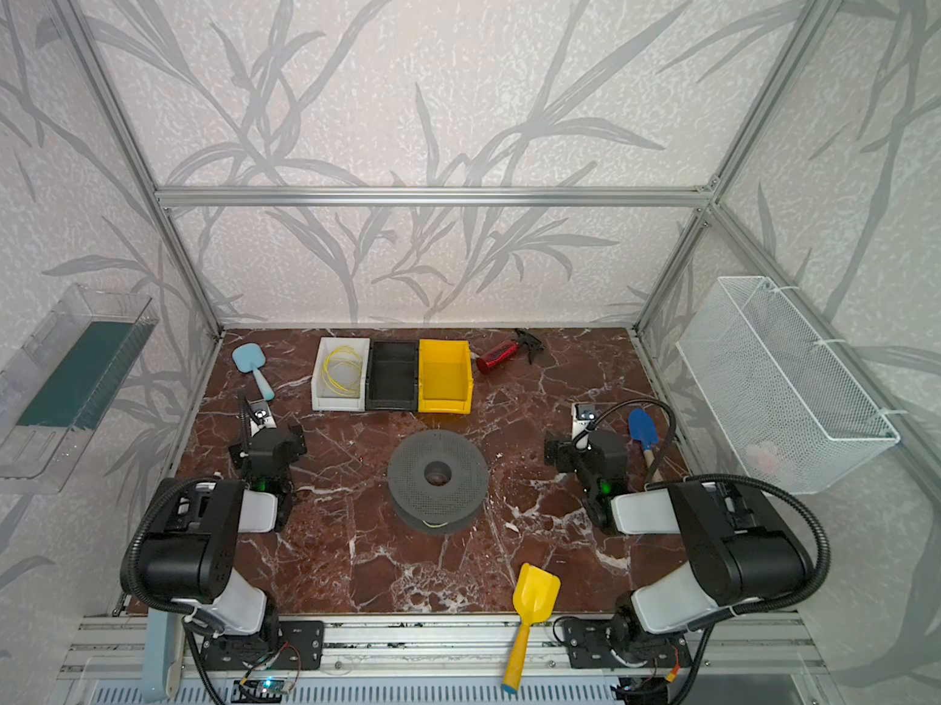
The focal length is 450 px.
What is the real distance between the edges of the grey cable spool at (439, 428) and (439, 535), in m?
0.211
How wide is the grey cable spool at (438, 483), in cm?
19.9
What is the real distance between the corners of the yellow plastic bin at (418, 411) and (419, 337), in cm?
19.0
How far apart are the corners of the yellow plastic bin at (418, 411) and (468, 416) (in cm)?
11.5
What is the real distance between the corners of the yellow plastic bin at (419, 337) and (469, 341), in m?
0.123
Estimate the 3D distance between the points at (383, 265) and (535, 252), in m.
0.380
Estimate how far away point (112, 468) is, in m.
0.859
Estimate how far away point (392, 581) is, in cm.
82.3
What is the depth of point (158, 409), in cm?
101.8
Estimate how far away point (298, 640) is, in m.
0.751
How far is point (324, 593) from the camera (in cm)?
80.8
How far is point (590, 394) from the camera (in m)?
1.096
